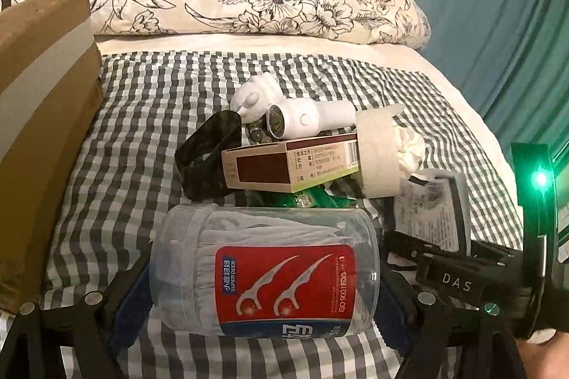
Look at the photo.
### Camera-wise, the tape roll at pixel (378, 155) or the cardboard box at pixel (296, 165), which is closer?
Going with the cardboard box.

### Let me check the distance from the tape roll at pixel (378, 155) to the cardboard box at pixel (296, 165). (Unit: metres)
Just about 0.078 m.

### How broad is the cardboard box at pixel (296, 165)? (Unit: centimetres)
The cardboard box at pixel (296, 165): about 3.0 cm.

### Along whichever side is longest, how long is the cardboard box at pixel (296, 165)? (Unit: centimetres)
It's 10.3 cm long.

